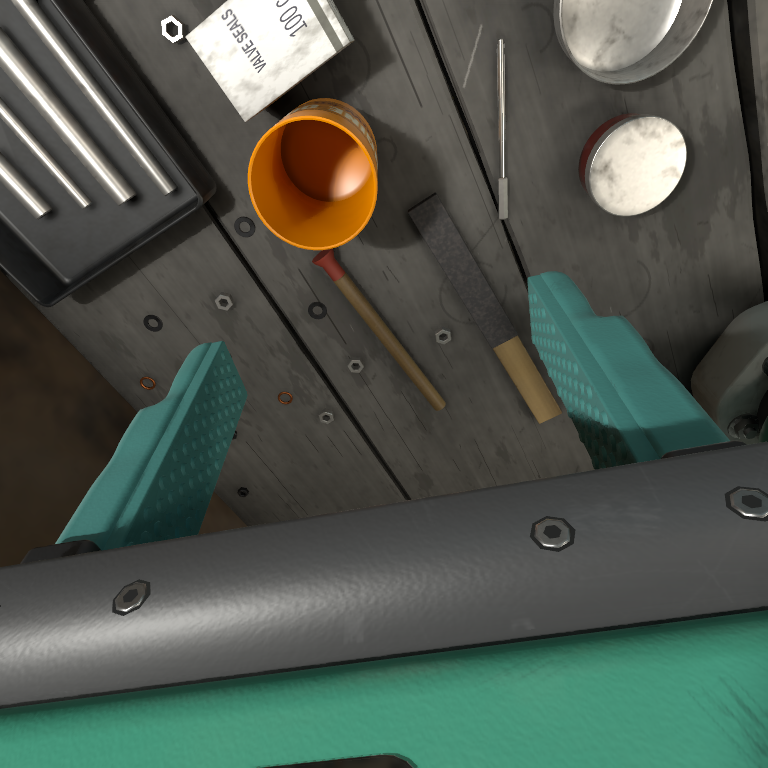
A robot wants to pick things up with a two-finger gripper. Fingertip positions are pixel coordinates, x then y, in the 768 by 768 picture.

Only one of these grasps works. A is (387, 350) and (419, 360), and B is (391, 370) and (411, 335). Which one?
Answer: B

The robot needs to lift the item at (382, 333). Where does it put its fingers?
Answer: [[371, 344], [403, 323]]

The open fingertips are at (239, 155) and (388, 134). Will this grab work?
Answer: Yes

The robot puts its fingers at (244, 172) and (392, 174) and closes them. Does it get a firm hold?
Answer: Yes

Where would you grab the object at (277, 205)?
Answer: [[247, 136], [384, 210]]

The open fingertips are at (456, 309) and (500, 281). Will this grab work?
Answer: Yes

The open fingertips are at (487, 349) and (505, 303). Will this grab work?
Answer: No

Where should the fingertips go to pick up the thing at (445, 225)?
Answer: [[468, 334], [519, 307]]

